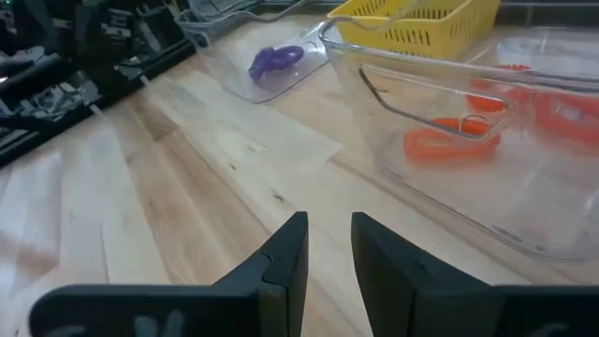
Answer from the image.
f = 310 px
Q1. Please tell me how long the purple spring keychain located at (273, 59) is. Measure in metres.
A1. About 0.078 metres.

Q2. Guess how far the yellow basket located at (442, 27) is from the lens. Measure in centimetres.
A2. Roughly 25.4 centimetres.

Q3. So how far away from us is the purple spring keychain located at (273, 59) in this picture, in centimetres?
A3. Approximately 41.7 centimetres.

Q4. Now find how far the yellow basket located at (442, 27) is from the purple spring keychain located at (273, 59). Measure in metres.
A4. My estimate is 0.228 metres.

